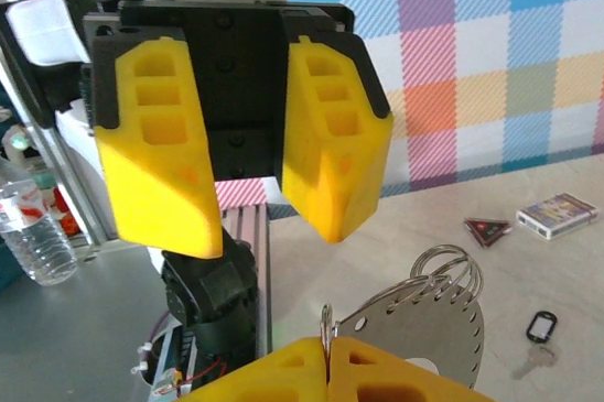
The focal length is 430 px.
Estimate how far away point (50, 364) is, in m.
0.52
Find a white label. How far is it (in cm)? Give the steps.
Position in the image: (15, 213)
Edges: (11, 199), (22, 228)
Span in pixels = √((22 − 11)² + (228 − 199)²) = 31 px
Real span ≈ 4.3 cm
Distance from the camera = focal length × real span ÷ span in pixels = 430 × 4.3 ÷ 31 = 59.6 cm
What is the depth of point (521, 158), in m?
0.80
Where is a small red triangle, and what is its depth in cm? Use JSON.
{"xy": [486, 231], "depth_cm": 59.9}
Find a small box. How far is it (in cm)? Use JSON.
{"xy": [550, 218], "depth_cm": 58.3}
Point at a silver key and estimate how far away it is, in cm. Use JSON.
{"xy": [540, 356], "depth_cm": 42.8}
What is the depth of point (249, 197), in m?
0.78
